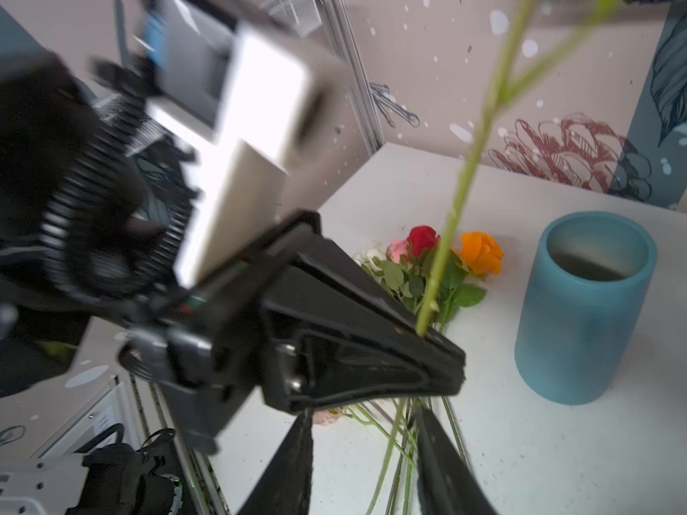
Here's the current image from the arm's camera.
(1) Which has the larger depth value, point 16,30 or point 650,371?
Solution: point 16,30
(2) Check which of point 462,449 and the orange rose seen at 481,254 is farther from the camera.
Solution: orange rose seen at 481,254
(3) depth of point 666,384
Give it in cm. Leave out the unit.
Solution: 30.2
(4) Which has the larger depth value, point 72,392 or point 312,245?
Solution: point 72,392
